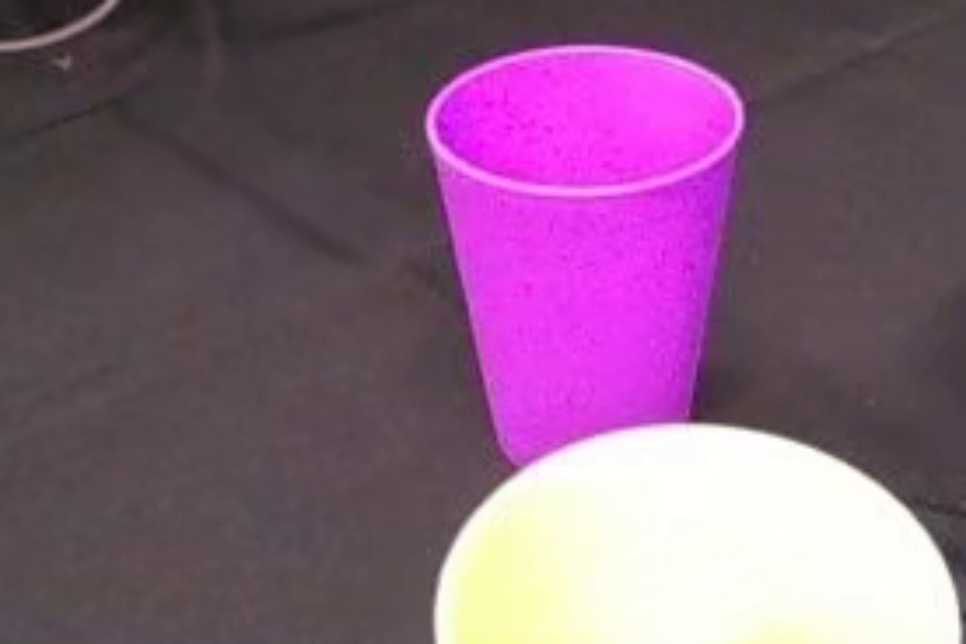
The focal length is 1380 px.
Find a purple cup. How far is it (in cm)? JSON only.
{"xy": [582, 155], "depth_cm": 31.3}
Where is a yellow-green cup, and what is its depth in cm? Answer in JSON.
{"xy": [701, 628], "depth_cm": 20.0}
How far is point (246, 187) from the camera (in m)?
0.42
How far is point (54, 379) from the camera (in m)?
0.34
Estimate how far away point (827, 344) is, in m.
0.35
